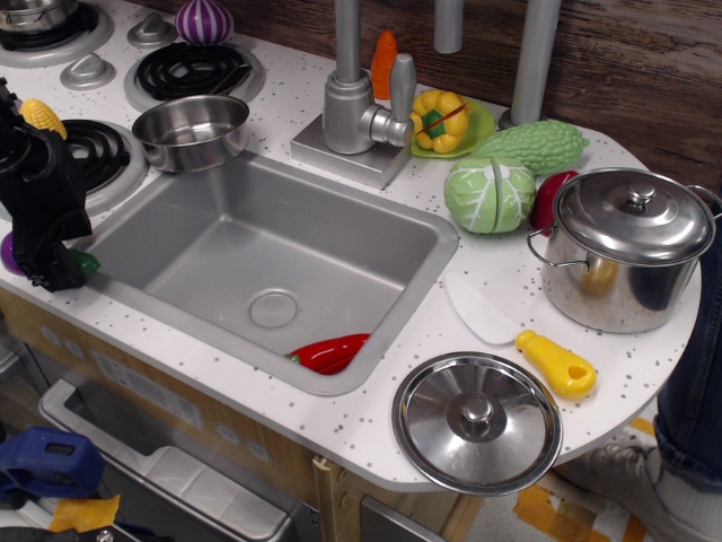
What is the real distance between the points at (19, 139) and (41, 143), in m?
0.014
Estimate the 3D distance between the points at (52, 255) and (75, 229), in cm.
7.5
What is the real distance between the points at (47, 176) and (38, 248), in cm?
5.0
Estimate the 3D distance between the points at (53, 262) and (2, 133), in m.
0.089
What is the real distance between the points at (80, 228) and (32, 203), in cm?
7.7
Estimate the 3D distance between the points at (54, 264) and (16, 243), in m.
0.028
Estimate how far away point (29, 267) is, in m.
0.434
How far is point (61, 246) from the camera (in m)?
0.452
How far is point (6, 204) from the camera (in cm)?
43.5
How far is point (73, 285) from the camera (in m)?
0.483
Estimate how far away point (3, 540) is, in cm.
26.2
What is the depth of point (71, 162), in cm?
44.3
